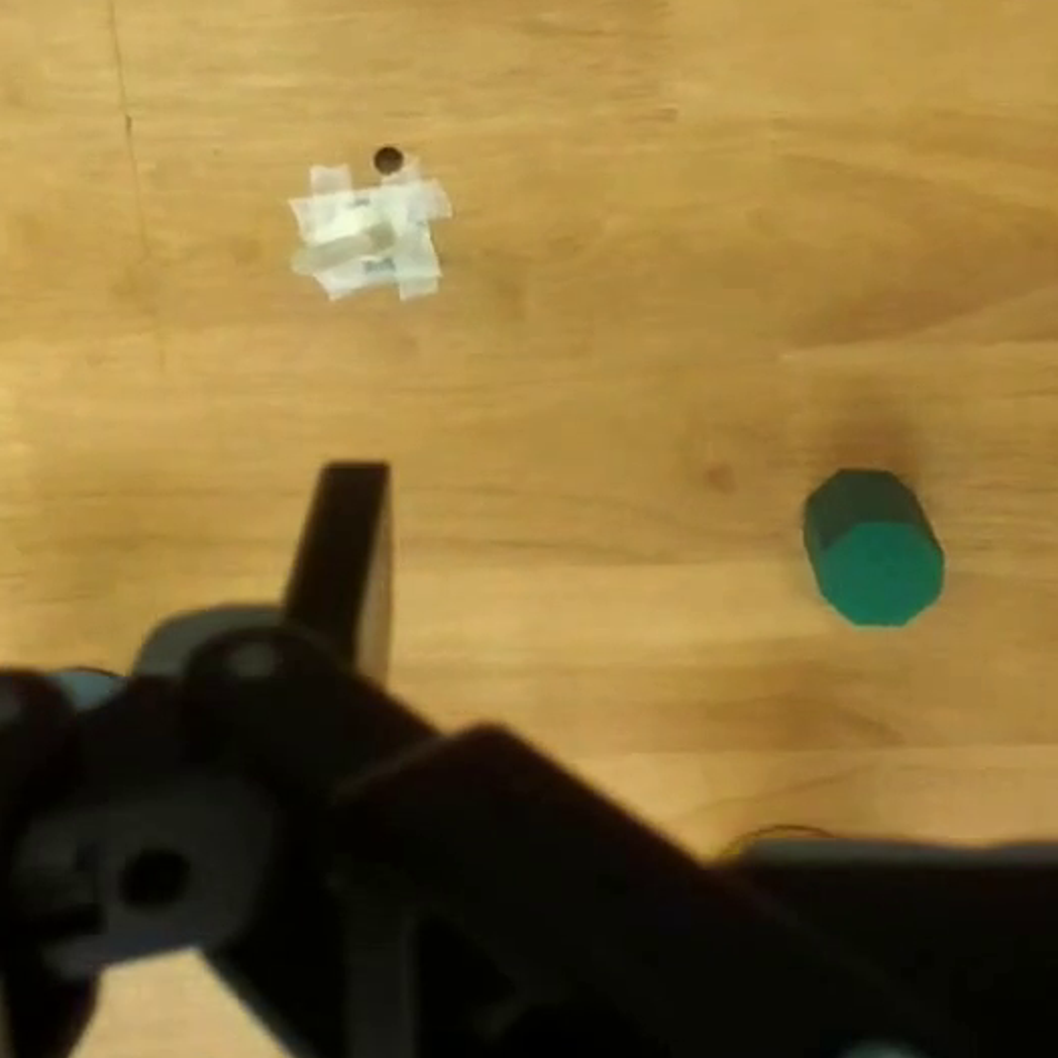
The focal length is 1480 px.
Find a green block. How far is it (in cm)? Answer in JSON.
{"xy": [877, 548], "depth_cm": 45.9}
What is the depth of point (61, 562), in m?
0.513
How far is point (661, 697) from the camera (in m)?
0.524
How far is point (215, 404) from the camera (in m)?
0.491
